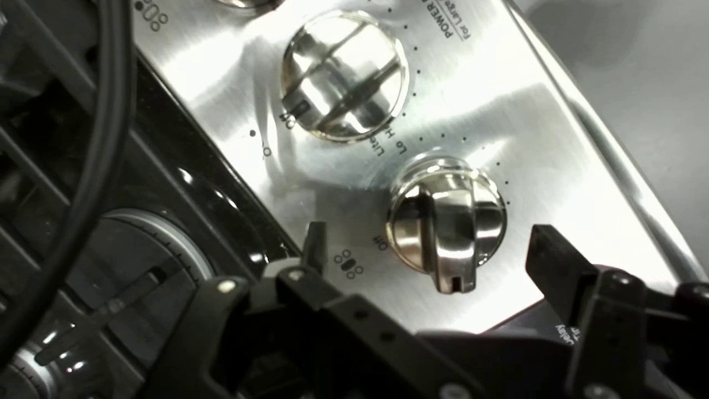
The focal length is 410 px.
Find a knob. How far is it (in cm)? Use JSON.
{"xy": [345, 67], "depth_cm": 15.0}
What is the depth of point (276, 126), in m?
0.190
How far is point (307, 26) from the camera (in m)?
0.165
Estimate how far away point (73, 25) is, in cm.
18.0
